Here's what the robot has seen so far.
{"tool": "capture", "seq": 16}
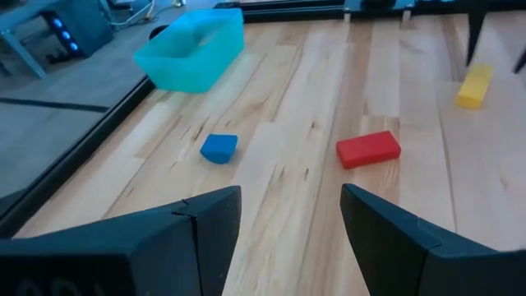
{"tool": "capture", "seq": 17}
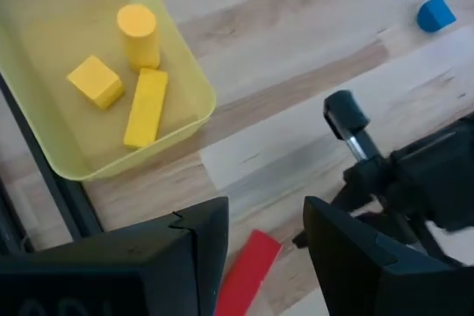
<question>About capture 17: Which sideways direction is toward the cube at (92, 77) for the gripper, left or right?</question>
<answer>Left</answer>
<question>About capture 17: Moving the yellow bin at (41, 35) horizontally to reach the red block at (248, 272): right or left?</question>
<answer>Right</answer>
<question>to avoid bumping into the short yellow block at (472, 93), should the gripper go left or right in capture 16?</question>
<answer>Left</answer>
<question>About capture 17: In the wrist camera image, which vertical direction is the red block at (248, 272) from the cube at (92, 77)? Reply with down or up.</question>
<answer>Down</answer>
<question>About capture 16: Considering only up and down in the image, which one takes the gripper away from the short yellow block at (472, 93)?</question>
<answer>Down</answer>
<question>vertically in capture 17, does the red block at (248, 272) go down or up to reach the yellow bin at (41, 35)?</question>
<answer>Up</answer>
